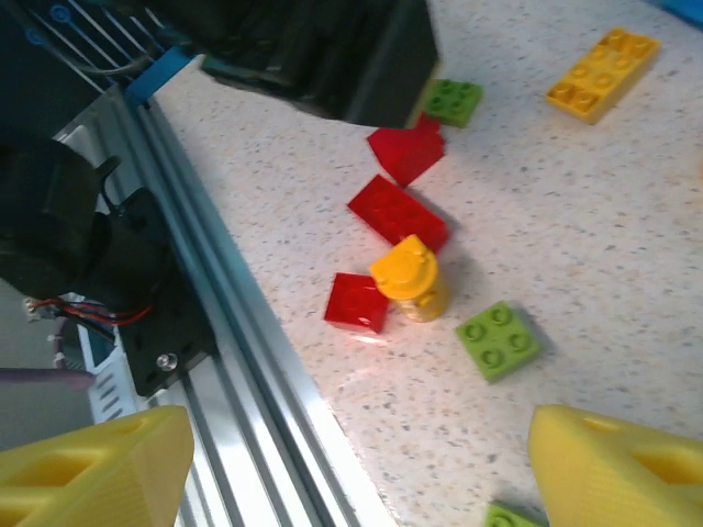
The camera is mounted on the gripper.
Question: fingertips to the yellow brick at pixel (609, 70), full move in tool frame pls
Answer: 6.0 inches right / 2.6 inches up / 8.6 inches forward

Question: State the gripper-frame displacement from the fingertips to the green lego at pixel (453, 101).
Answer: 2.7 inches right / 1.7 inches up / 10.2 inches forward

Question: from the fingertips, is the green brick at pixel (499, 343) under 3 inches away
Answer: no

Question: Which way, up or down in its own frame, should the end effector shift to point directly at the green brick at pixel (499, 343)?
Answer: down

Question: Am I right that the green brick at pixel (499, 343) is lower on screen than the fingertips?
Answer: no

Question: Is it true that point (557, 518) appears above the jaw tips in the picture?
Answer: no

